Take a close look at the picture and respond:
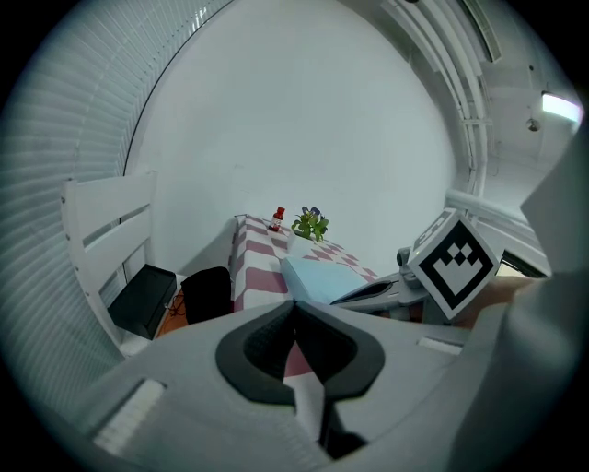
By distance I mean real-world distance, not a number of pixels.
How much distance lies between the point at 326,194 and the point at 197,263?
81.3cm

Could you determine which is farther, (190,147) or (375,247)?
(375,247)

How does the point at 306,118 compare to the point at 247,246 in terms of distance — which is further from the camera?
the point at 306,118

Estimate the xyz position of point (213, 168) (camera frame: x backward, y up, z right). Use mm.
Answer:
(-536, 303, -358)

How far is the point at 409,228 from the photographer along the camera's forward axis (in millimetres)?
1209

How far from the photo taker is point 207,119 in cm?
43.7

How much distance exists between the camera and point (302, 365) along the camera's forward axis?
15.3 cm

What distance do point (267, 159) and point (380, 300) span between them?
671 millimetres

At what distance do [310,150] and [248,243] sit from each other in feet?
1.865

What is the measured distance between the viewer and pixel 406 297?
0.336 feet

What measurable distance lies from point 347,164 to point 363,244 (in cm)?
62.2

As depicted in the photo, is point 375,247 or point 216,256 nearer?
point 216,256

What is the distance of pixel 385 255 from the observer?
121.5cm

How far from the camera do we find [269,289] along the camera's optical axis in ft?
0.781

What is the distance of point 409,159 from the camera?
2.866 ft

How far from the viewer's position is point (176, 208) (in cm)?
53.5

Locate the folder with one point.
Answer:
[322,275]

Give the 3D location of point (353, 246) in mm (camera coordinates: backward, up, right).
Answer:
(-997, -80, 450)
